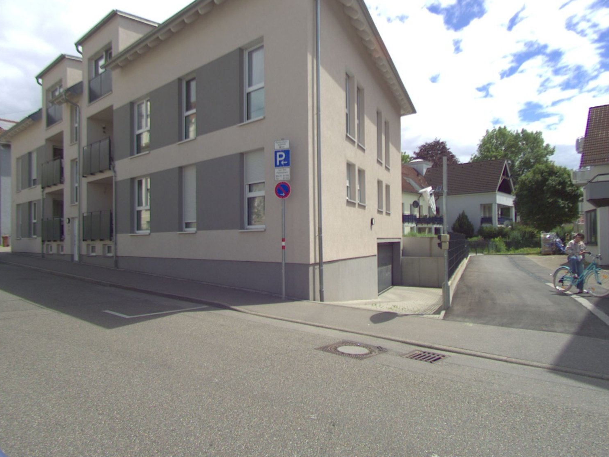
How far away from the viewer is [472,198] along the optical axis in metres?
51.5

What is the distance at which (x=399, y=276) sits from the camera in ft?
70.1

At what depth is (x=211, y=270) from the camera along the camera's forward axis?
12.2 metres

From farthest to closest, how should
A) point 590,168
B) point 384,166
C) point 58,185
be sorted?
point 590,168
point 58,185
point 384,166

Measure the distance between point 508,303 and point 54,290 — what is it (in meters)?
12.0

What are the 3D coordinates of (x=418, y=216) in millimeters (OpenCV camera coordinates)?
(14195, -1415, 50989)

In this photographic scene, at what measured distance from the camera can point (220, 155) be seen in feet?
39.1

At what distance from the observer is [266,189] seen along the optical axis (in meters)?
10.6

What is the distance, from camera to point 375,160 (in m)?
16.2

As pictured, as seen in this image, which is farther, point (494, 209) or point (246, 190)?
point (494, 209)

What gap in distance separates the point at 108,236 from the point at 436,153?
7250cm

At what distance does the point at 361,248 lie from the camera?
14020 millimetres

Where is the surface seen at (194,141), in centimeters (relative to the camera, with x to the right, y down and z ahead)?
(-349, -266, 1281)

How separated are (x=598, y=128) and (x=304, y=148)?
36117mm

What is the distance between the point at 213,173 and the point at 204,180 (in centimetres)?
50

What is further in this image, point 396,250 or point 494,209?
point 494,209

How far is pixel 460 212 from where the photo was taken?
5245 centimetres

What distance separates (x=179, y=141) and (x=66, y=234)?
1048cm

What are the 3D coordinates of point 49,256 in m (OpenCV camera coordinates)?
(-13.75, 1.44, 21.63)

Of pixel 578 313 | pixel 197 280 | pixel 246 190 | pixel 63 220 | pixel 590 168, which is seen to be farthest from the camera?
pixel 590 168

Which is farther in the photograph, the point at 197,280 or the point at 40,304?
the point at 197,280

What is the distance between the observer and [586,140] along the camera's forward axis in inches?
1369

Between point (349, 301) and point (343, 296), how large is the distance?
68 centimetres
